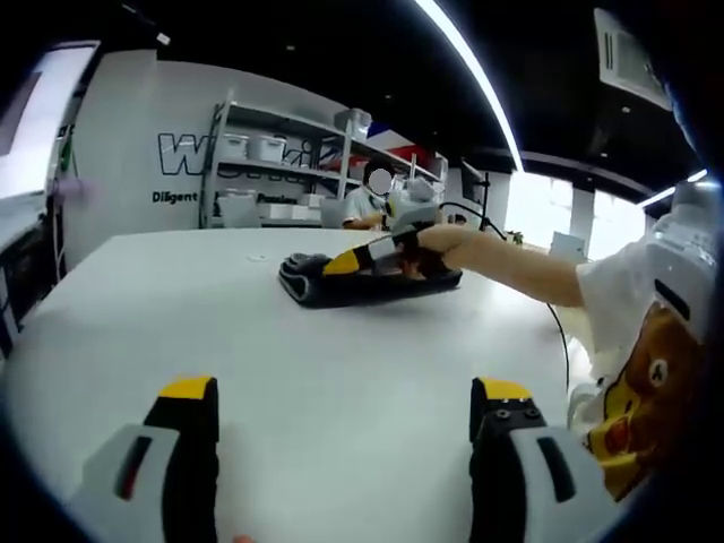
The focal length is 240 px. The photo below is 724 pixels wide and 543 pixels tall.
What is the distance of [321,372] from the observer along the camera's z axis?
0.184 metres

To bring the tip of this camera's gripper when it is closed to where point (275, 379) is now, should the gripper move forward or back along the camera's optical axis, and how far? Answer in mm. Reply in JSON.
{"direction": "forward", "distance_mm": 41}

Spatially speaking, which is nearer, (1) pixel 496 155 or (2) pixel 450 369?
(2) pixel 450 369

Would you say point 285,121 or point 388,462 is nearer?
point 388,462

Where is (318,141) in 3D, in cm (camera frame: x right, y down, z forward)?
(-54.3, -185.0, 297.3)

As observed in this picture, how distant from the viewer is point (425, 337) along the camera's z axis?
262 millimetres

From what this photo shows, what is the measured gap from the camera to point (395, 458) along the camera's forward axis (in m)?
0.108

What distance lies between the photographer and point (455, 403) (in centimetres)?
15.8

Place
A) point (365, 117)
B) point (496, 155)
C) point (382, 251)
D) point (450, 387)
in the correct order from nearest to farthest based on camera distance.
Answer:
point (450, 387), point (382, 251), point (365, 117), point (496, 155)

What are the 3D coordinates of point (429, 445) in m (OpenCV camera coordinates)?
(0.046, 0.110, 0.118)

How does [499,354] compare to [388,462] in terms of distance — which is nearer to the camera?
[388,462]

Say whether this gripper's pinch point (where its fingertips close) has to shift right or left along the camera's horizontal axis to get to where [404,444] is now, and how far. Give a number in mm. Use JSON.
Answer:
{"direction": "right", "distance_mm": 33}

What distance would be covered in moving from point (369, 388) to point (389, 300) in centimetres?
20.6

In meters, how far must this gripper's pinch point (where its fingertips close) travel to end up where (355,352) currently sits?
0.099

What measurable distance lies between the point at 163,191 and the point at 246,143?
1029mm

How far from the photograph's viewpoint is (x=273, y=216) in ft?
7.541

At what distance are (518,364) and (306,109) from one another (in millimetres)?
3589

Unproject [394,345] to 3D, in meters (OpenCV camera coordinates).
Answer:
(0.039, 0.076, 0.240)

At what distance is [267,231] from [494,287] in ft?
2.921

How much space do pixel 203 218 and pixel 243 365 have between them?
2602 mm

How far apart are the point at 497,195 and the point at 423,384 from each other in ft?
22.168

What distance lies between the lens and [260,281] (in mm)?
373

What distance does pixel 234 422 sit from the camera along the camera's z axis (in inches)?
4.52

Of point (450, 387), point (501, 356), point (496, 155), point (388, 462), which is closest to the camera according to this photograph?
point (388, 462)

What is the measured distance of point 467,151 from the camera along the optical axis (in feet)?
16.376

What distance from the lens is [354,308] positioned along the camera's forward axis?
32.4cm

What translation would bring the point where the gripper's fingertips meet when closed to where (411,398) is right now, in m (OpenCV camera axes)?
(0.045, 0.047, 0.039)
